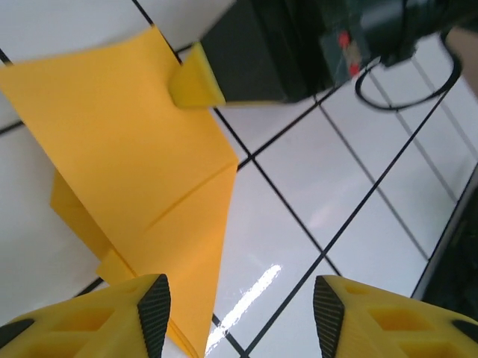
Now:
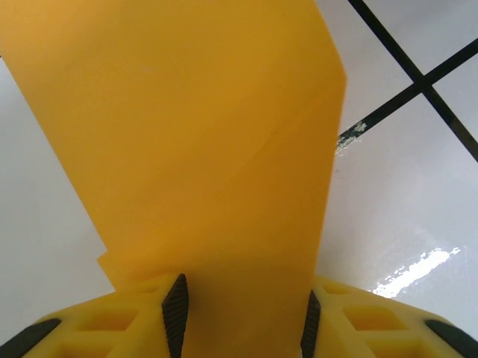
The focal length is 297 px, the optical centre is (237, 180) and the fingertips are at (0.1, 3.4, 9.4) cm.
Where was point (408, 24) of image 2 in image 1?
[243, 127]
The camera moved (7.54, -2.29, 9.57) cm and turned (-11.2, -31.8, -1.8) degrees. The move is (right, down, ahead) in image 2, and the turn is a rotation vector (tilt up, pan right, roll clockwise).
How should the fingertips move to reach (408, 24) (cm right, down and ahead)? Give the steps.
In image 1: (243, 127)
Lens distortion: small
Without the rotation = (243, 127) rotated by (11.2, 31.8, 1.8) degrees = (441, 48)
Disparity in x = 441 - 408 = 33 px
Pixels from centre = 441 - 237 = 204 px
Depth = (focal length * move right - pixels from centre * move ahead) / disparity = (297 * 7.54 - 204 * 9.57) / 33 = (2239.38 - 1952.28) / 33 = 287.1 / 33 = 8.7 cm
Right of the camera: about 5.1 cm
Down from the camera: about -4.7 cm
Offset = (right, down, depth) - fingertips = (5.1, -4.7, 8.7) - (0.1, 3.4, 9.4) = (5.0, -8.1, -0.7) cm
Between the fingers? no
